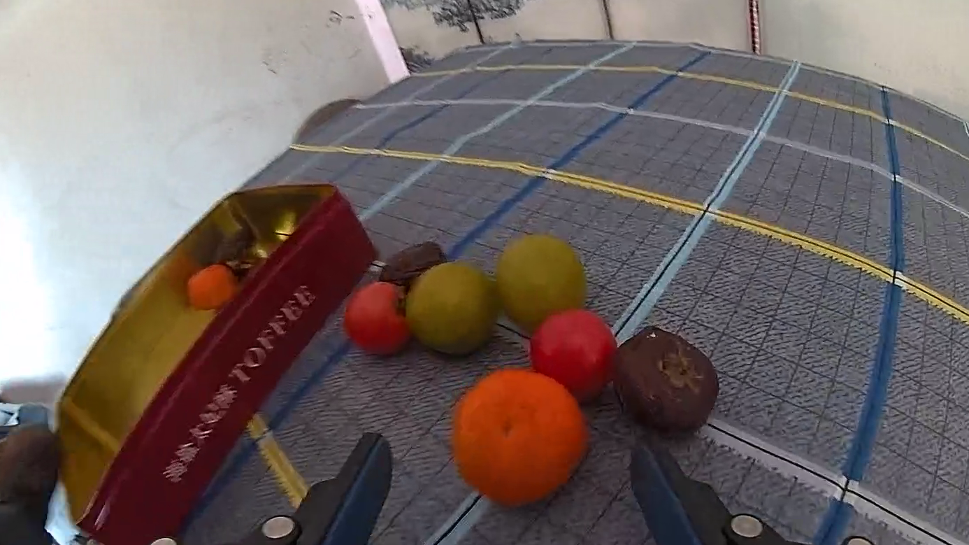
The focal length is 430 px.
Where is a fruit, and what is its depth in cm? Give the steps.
Position in the image: (518, 435)
Edge pixels: (469, 484), (564, 388)
Apparent size = √((564 − 469)² + (484 − 388)²) = 135 px
Physical size ≈ 3.9 cm
Depth = focal length × physical size ÷ apparent size = 430 × 3.9 ÷ 135 = 12.4 cm
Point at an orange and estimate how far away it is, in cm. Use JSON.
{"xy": [211, 287], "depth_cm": 24.6}
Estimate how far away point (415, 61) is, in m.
1.498
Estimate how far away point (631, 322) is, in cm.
16.6
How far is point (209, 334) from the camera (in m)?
0.161
